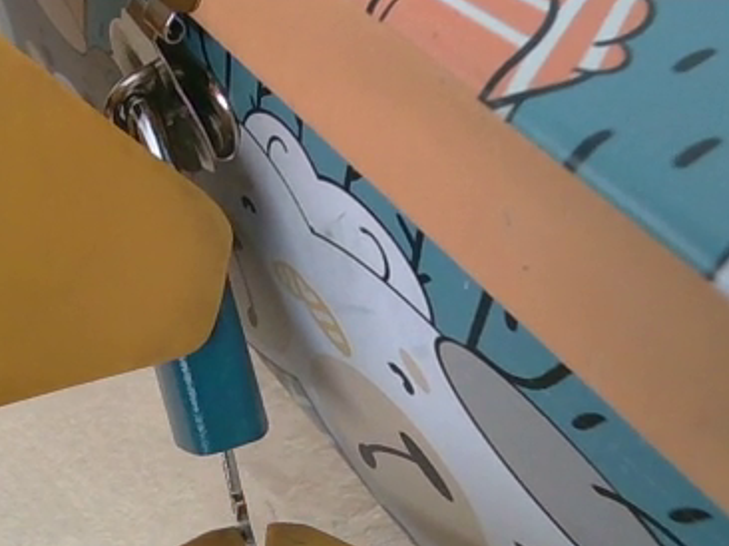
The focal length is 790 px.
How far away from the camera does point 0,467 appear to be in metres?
0.182

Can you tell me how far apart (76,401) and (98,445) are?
0.51 inches

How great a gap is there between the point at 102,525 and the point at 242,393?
0.354ft

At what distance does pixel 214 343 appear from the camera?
83mm

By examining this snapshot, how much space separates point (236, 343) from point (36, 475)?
0.121 metres

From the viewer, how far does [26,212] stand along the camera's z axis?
0.060 metres

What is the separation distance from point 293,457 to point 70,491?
2.19 inches

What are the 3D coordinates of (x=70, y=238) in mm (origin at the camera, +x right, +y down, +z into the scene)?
(-25, -3, 64)

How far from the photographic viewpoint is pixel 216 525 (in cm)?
16.5

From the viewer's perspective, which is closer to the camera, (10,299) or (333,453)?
(10,299)

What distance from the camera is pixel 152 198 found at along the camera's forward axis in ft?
0.234

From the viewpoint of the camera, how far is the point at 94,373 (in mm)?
68

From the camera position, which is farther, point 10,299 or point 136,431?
point 136,431

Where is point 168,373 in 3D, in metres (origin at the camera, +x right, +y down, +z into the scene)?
(-0.021, 0.011, 0.083)

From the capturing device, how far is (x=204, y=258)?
0.256 ft

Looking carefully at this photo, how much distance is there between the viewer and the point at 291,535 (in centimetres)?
8.8

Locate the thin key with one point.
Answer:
(240, 509)
